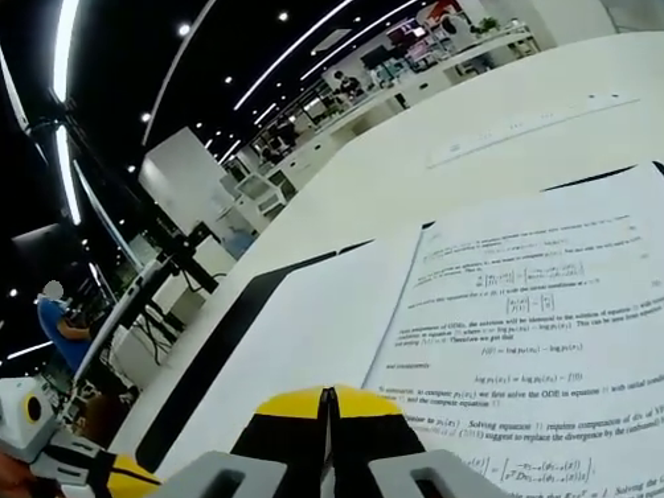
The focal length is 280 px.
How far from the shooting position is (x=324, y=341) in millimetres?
180

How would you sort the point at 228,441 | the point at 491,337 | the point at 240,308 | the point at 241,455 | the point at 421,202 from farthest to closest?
the point at 240,308 → the point at 421,202 → the point at 228,441 → the point at 491,337 → the point at 241,455

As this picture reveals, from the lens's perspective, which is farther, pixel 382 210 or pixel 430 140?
pixel 430 140

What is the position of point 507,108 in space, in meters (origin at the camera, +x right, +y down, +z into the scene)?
(0.252, -0.206, 0.308)

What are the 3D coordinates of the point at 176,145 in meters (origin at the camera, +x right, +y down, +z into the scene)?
(-2.655, -1.836, 4.075)

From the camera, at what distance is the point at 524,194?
0.166 m

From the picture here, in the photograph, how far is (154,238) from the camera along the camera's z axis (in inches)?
20.42

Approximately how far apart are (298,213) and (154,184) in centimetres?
474.4

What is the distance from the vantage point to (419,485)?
46 mm

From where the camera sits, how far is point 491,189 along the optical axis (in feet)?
0.654

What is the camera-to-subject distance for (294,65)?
15.936 feet

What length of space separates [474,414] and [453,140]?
0.353m

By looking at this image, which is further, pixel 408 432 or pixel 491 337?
pixel 491 337

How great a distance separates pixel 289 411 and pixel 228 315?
0.320 m

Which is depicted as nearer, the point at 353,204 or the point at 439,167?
the point at 439,167

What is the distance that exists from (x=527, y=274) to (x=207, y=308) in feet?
1.637

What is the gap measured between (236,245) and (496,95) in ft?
12.103

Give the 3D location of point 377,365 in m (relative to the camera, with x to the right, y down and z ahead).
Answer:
(0.024, 0.059, 0.133)

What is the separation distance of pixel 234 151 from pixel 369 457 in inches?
226.37

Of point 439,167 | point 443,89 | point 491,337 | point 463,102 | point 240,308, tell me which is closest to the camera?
point 491,337

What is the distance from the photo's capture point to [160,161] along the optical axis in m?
3.864

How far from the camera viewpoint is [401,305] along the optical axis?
0.158 metres

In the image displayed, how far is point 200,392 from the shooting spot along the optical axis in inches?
9.35
